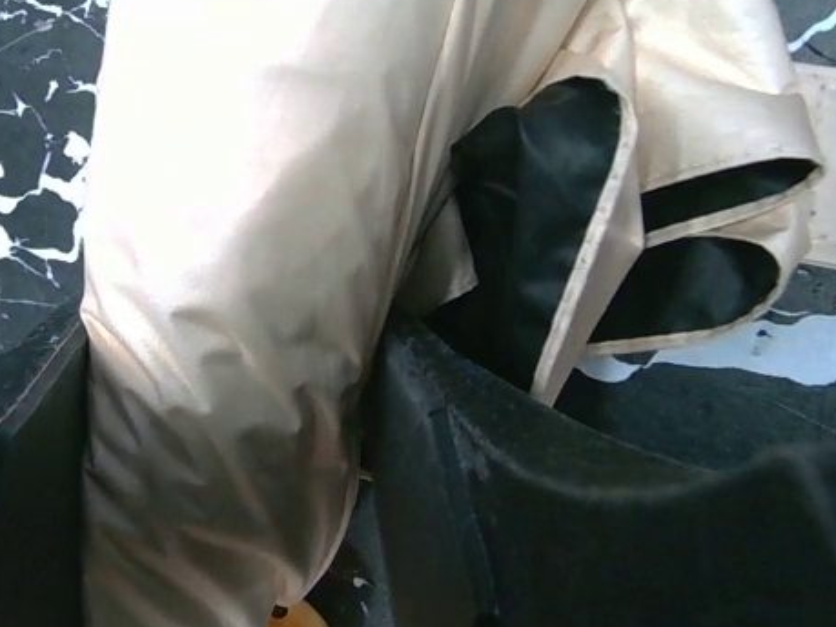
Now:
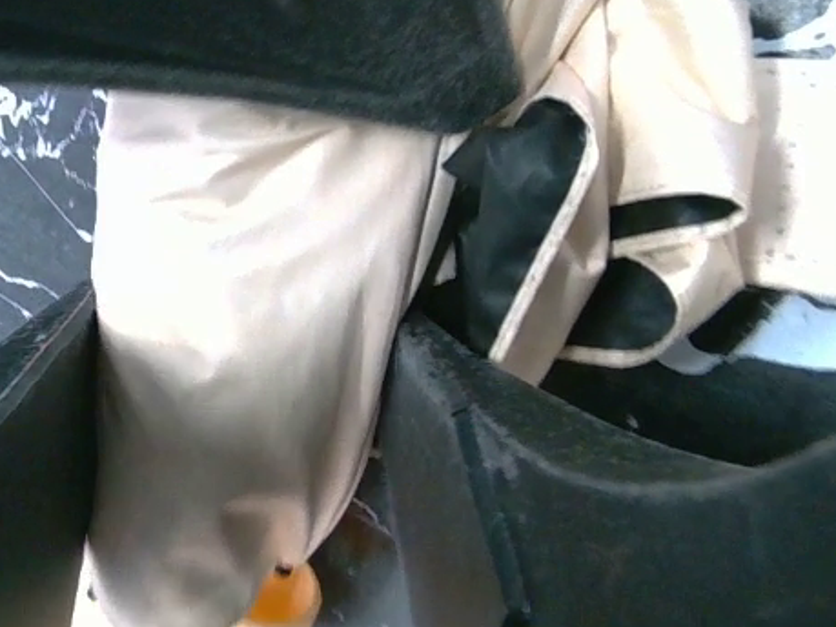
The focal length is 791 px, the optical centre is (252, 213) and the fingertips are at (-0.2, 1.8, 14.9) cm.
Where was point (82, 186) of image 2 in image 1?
out of view
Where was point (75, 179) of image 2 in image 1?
out of view
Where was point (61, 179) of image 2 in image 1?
out of view
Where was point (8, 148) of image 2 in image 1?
out of view
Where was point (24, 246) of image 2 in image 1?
out of view
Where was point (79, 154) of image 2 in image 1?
out of view
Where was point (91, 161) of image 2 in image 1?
out of view
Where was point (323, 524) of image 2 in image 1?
[320, 556]
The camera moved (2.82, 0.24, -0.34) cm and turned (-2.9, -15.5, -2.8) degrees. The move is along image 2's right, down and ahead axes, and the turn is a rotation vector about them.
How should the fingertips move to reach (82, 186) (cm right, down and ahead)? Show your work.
Match in image 1: out of view, so can't triangulate
Depth by eye ≈ 21.8 cm
Right of the camera = (x - centre x) * depth / focal length = (82 - 252) * 21.8 / 791 = -4.7 cm
Down from the camera = (y - centre y) * depth / focal length = (186 - 213) * 21.8 / 791 = -0.7 cm
From the fingertips = (right, down, depth) - fingertips = (-4.7, -0.7, 21.8) - (-0.2, 1.8, 14.9) = (-4.5, -2.5, 6.9) cm
Would closing now pinch that exact spot? no
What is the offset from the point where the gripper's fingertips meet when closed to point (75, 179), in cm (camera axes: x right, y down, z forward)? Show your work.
Match in image 1: out of view, so can't triangulate
Depth by eye ≈ 22.0 cm
Right of the camera = (x - centre x) * depth / focal length = (75 - 252) * 22.0 / 791 = -4.9 cm
Down from the camera = (y - centre y) * depth / focal length = (179 - 213) * 22.0 / 791 = -0.9 cm
From the fingertips = (right, down, depth) - fingertips = (-4.9, -0.9, 22.0) - (-0.2, 1.8, 14.9) = (-4.7, -2.7, 7.1) cm
Would closing now pinch that exact spot? no
